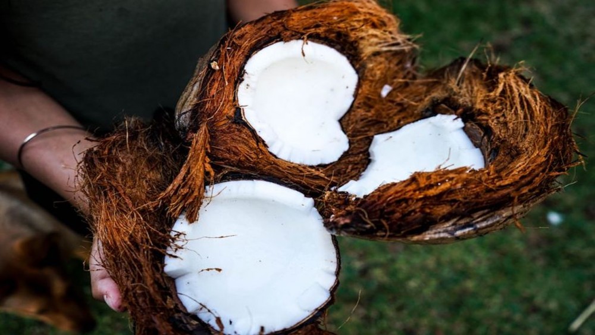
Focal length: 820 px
Estimate the distance that separates the brown coconut husk near (462, 193) and the point at (24, 65). Roughly is fine. Tell me briefly.
=> My estimate is 34 cm.
Guess how far the coconut meat near (416, 152) is from the lens. Roughly is fine. Tell me briefly.
=> Around 61 cm.
Tell me how far into the scene the split coconut near (212, 254) sits, measured from the camera. Roughly is fine. Tell me briefly.
=> 57 cm or so.
How far does the point at (24, 65) lie from the point of view of this shot? Roughly is fine. Tell me briefly.
=> The camera is 63 cm from the point at (24, 65).
I'd like the distance from the camera to the silver bangle near (40, 133). Roughly is fine. Tell me briefly.
=> About 62 cm from the camera.
Work out whether the point at (395, 47) or the brown coconut husk near (462, 193) is the more distant one. Tell me briefly.
=> Probably the point at (395, 47).
Find the depth of the point at (250, 118). Roughly is fine. Tell me briefly.
=> Roughly 58 cm.
